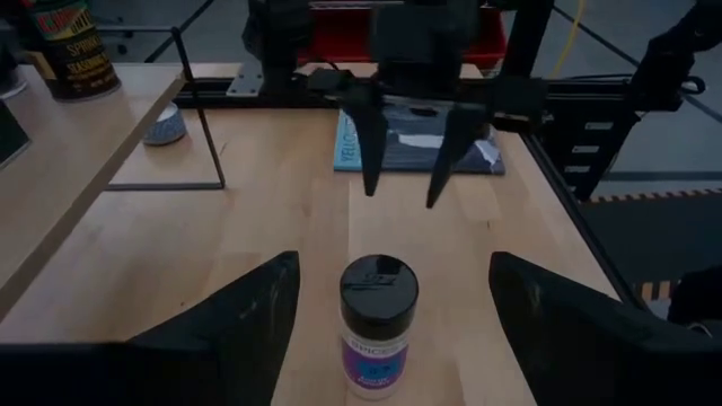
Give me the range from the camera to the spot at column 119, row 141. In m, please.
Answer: 0.245 metres.
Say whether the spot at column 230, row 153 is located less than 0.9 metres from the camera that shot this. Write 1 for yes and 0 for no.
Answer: 1
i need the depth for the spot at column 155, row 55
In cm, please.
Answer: 289.9 centimetres.
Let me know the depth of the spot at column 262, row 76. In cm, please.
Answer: 61.0 centimetres.
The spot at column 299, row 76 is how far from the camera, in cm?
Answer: 57.3 centimetres.
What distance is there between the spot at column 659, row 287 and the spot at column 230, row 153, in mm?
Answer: 1428 millimetres.
